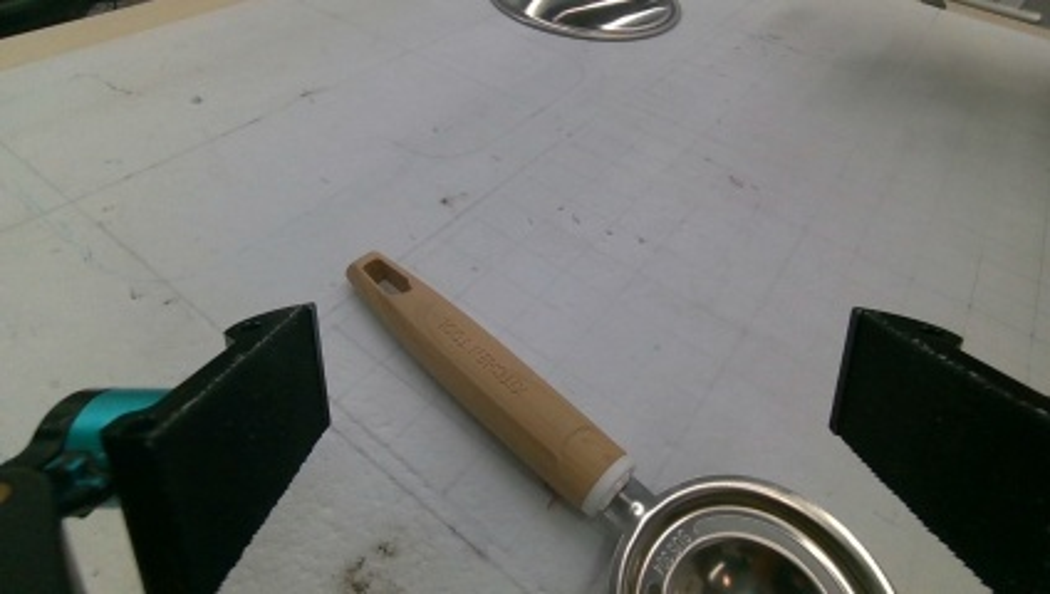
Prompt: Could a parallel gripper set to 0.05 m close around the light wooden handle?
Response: Yes

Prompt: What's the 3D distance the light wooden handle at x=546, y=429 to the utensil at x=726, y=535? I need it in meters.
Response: 0.057

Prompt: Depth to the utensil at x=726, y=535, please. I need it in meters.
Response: 0.146

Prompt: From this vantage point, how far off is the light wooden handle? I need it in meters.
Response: 0.153

